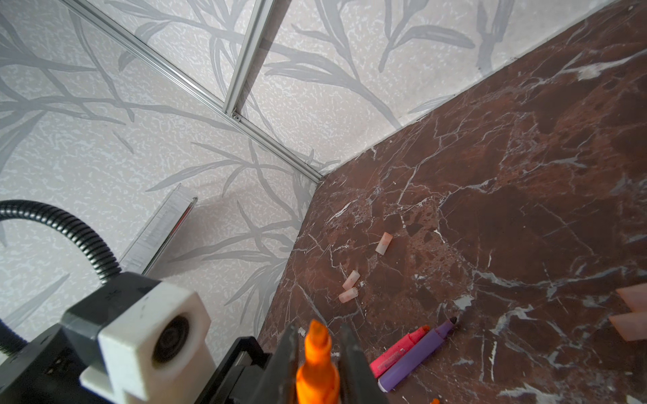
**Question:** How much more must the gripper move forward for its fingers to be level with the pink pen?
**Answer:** 4.4 inches.

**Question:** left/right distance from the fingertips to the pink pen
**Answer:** Right: 3.7 inches.

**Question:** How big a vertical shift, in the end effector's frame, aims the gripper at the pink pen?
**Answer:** Down: 8.2 inches.

